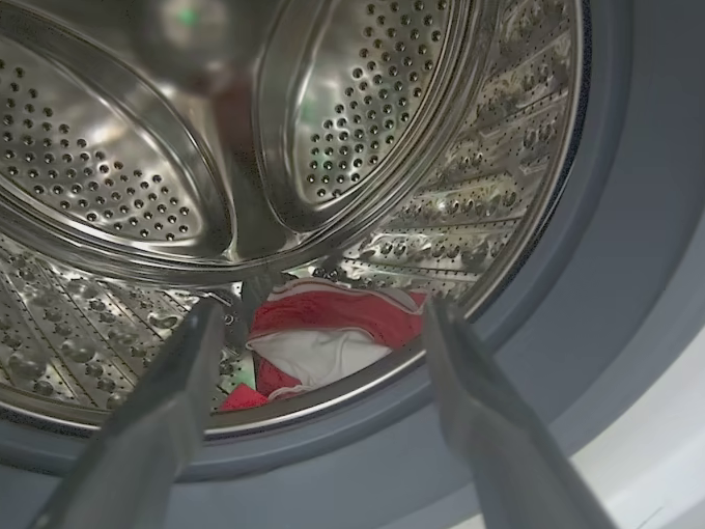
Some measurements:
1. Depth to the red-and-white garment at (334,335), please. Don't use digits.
Four hundred nineteen millimetres
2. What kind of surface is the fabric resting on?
It is resting on a shiny metal surface with small holes in it.
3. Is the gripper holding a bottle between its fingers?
No, there is no bottle between the gripper's fingers.
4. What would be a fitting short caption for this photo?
Gripper reaching for laundry
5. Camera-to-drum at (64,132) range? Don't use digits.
Four hundred seventy-one millimetres
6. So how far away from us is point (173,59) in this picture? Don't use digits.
Four hundred fifty-four millimetres
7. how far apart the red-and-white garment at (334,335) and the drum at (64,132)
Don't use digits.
Three hundred eighteen millimetres
